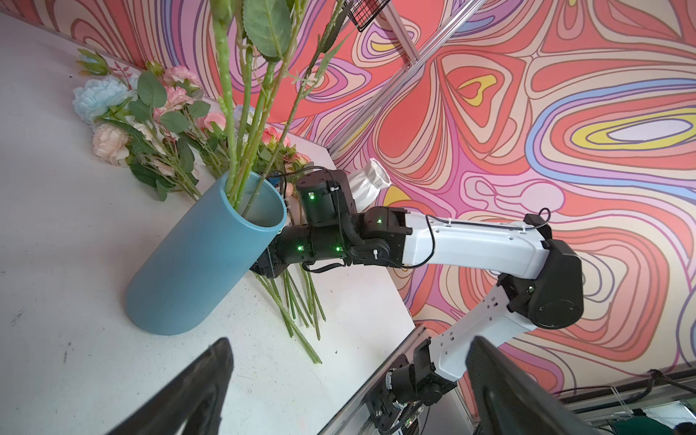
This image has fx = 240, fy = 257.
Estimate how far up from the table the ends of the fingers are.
303 mm
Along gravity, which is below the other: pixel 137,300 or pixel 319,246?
pixel 137,300
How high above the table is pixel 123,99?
69 mm
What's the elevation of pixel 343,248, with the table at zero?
187 mm
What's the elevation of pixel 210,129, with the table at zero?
24 mm
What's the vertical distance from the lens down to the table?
373 mm
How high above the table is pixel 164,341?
0 mm
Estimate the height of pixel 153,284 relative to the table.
76 mm
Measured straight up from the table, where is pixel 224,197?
214 mm
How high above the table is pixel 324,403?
0 mm
